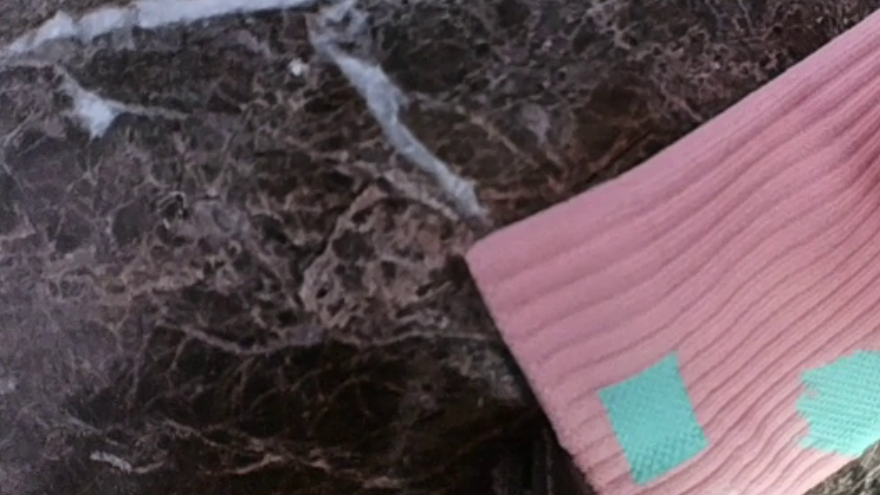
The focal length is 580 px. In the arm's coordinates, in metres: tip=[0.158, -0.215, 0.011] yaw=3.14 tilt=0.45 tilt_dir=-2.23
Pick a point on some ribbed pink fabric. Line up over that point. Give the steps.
Ribbed pink fabric: at (795, 239)
Spot straight below the gripper: (525, 461)
Gap right in the picture: about 0.049 m
Gap up in the picture: about 0.036 m
Picture right, in the arm's axes = (cos(yaw), sin(yaw)) = (cos(3.14), sin(3.14)) = (-1.000, 0.002)
Picture up, in the arm's axes = (-sin(yaw), cos(yaw)) = (-0.002, -1.000)
Move = gap right * picture right + gap up * picture up = 0.049 * (-1.000, 0.002) + 0.036 * (-0.002, -1.000) = (-0.049, -0.036) m
New position = tip + move = (0.158, -0.215) + (-0.049, -0.036) = (0.109, -0.251) m
Distance to move = sqrt((-0.049)^2 + (-0.036)^2) = 0.061 m
Already lined up (within 0.02 m)? 0.061 >= 0.02, so no
